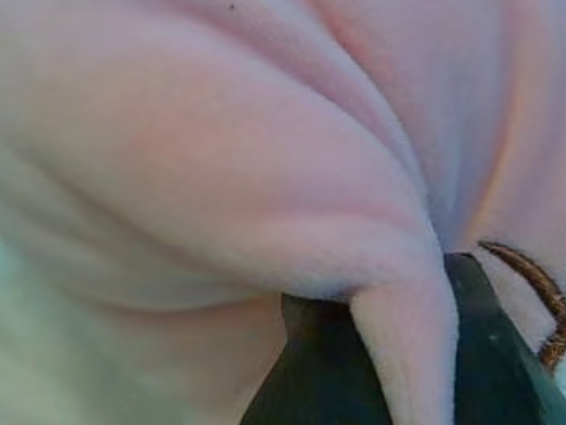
Estimate the true distance between the spot at pixel <307, 83> and the spot at pixel <279, 96>. In cm, please. Leave out the unit. 0.7
From this vantage point, how far off is the spot at pixel <307, 83>, in cm? Leave out the unit. 8.2
Okay, the spot at pixel <476, 314> versus the spot at pixel <350, 54>: which one's closer to the camera? spot at pixel <476, 314>
What distance is the spot at pixel <217, 171> from the camera at, in cm? Leave out the unit. 7.3
I need the actual distance from the spot at pixel <364, 268> to the spot at pixel <476, 314>, not the on-screen one. In cm, please. Leave out the unit. 1.3
